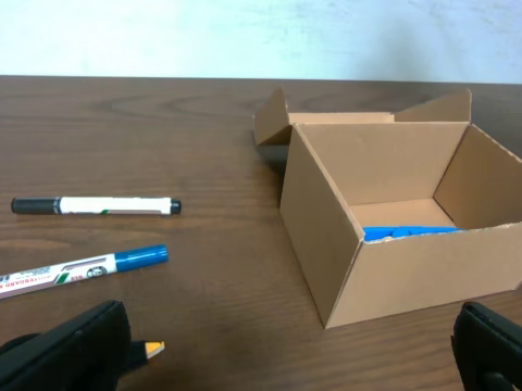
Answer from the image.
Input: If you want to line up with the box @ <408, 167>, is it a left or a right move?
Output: Right.
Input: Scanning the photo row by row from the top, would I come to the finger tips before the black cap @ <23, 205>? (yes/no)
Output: No.
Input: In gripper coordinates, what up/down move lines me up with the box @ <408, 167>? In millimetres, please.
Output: Down by 64 mm.
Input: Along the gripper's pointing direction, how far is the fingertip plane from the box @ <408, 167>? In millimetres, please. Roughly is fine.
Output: About 276 mm.
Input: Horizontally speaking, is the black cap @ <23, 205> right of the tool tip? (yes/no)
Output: No.
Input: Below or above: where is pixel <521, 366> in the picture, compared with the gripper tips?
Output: Below.
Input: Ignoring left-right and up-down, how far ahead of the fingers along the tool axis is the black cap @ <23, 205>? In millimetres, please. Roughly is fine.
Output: About 196 mm.
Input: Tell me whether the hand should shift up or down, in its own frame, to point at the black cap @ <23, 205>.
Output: Down.
